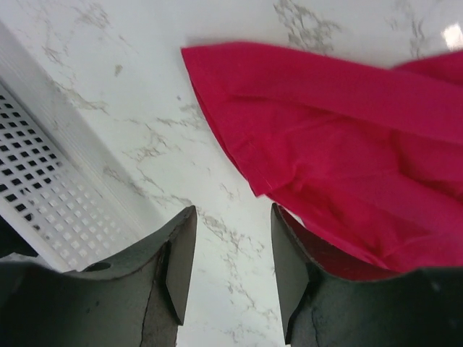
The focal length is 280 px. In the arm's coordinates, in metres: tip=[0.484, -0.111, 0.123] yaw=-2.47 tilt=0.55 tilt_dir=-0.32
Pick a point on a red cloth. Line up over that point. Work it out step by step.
Red cloth: pixel (352, 144)
Where the gripper would land: (268, 155)
Gap right in the image ≈ 0.059 m
Gap up in the image ≈ 0.015 m
Image right, in the arm's axes = (cos(yaw), sin(yaw)) = (cos(-2.47), sin(-2.47)) = (-0.783, -0.622)
Image up, in the arm's axes = (-sin(yaw), cos(yaw)) = (0.622, -0.783)
Move = gap right · image right + gap up · image up = 0.059 · (-0.783, -0.622) + 0.015 · (0.622, -0.783) = (-0.037, -0.048) m
Goal = tip + move = (0.484, -0.111) + (-0.037, -0.048) = (0.447, -0.159) m
Length of the move = √((-0.037)² + (-0.048)²) = 0.061 m
Already lined up (within 0.02 m)? 0.061 ≥ 0.02, so no
